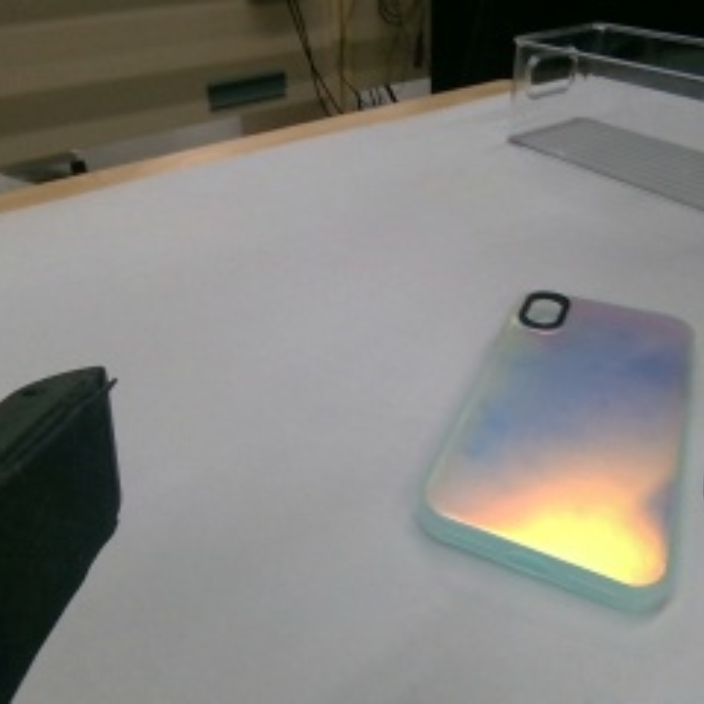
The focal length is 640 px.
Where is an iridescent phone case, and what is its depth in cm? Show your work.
Pixel: (552, 491)
Endpoints: (466, 402), (678, 473)
Apparent span = √((678 - 466)² + (473 - 402)²) = 224 px
Physical span ≈ 7.3 cm
Distance from the camera = focal length · physical span / apparent span = 640 · 7.3 / 224 = 20.9 cm
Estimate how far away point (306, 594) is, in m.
0.180
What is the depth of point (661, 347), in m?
0.260
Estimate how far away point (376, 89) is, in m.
1.739
